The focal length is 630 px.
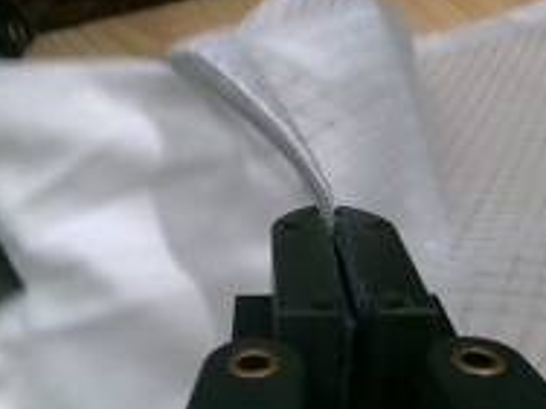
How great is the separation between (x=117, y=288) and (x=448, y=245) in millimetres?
133

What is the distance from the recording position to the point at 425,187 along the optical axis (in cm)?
26.2

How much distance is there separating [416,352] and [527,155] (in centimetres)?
24.1

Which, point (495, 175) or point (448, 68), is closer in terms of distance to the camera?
point (495, 175)

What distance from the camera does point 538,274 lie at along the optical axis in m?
0.254

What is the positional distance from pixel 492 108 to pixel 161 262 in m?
0.183

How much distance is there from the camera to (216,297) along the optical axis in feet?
0.751

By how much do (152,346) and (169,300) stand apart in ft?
0.057

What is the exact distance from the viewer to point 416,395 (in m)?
0.073

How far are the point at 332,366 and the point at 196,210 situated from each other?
155 millimetres

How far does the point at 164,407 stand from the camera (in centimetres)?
21.5

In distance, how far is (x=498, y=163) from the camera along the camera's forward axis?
0.288 metres

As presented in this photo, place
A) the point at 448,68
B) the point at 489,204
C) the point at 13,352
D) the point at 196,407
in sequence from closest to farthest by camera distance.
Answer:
the point at 196,407
the point at 13,352
the point at 489,204
the point at 448,68

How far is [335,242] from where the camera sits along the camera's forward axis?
0.103 m

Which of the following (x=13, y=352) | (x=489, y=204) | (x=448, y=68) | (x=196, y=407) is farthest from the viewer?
(x=448, y=68)

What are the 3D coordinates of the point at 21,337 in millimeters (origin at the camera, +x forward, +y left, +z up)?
(225, 90, -48)

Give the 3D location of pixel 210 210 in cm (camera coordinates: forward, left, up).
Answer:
(22.9, 2.3, -0.2)

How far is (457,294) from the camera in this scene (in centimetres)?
24.8

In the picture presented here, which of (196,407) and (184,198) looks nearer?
(196,407)

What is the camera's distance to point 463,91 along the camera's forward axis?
31.7 centimetres

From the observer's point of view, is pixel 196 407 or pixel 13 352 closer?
pixel 196 407

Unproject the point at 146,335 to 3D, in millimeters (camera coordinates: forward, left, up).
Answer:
(222, 45, -46)
